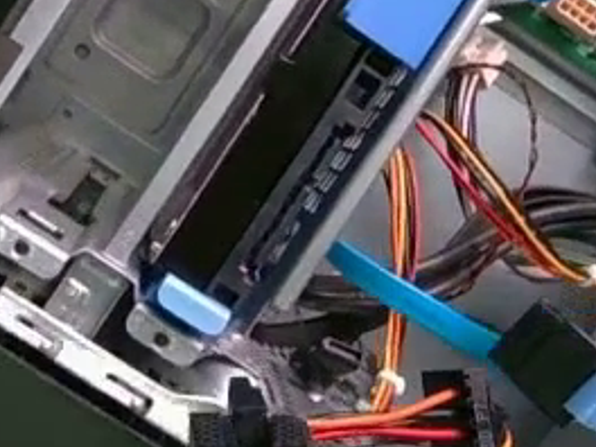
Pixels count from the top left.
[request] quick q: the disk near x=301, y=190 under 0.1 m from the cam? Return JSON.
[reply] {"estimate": false}
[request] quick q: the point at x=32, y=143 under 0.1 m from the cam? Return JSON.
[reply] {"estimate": false}
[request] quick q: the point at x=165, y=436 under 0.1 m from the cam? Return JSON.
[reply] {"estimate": false}
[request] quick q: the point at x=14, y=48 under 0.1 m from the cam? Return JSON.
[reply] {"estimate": false}
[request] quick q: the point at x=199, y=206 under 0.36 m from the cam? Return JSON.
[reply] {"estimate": true}
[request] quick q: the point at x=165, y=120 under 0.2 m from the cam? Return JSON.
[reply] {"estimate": false}
